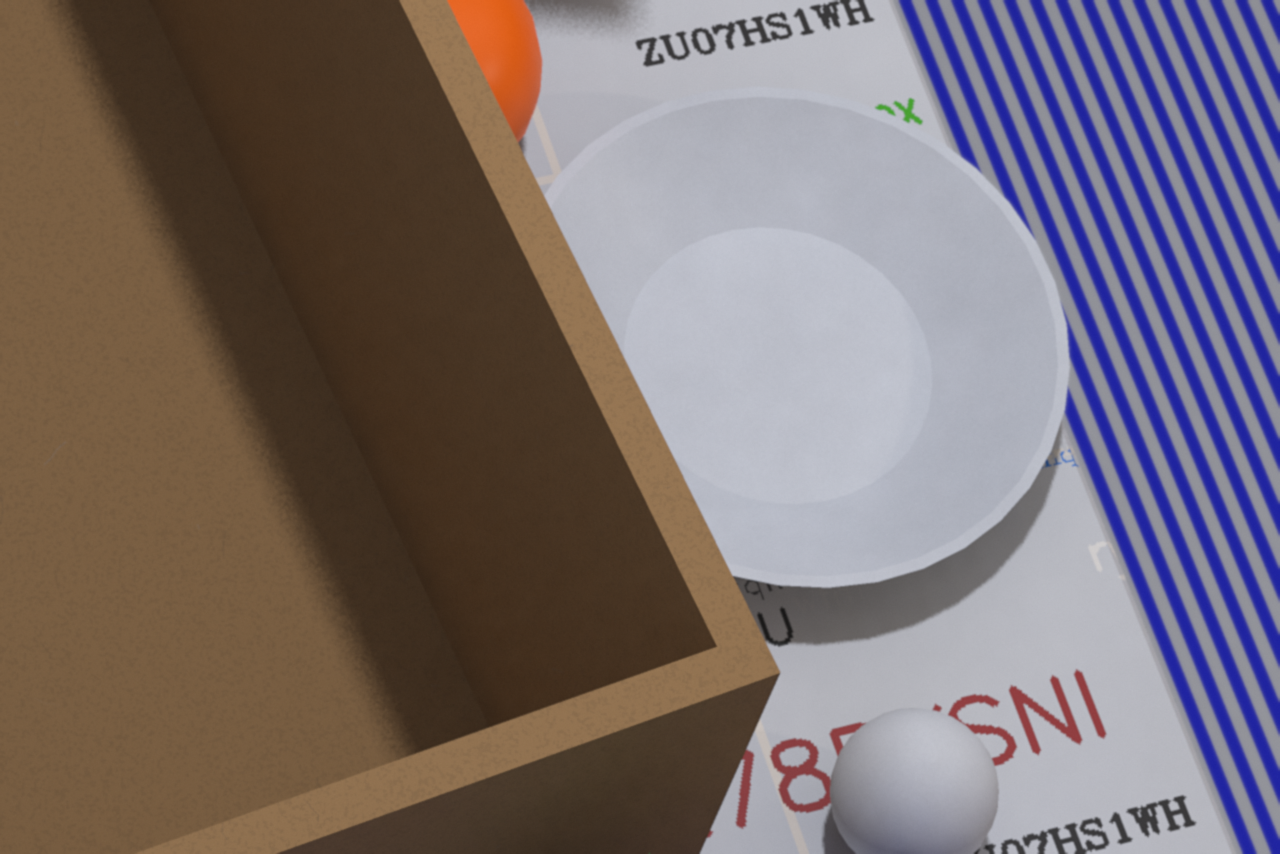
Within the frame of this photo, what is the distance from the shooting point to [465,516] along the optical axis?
1097 millimetres

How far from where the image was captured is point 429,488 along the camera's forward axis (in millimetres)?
1116

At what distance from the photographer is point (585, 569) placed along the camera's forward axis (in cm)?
102.7

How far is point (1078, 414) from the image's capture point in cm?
229.9

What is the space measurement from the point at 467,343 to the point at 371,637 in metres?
0.111

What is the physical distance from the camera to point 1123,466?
2290mm

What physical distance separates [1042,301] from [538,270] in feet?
0.749

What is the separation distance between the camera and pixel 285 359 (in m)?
1.169

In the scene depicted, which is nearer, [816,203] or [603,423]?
[603,423]

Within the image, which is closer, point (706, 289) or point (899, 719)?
point (899, 719)

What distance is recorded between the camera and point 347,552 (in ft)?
3.764

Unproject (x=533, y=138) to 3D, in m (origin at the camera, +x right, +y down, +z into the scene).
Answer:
(-0.027, -0.073, 1.214)

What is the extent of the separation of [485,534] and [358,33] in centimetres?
11.9

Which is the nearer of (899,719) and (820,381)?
(899,719)

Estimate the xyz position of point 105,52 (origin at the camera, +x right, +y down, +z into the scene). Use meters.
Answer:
(-0.135, -0.094, 1.202)

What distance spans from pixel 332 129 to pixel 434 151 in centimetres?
7.0

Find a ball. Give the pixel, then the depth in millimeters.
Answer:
(914, 786), 1103 millimeters

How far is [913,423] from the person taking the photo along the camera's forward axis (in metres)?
1.188
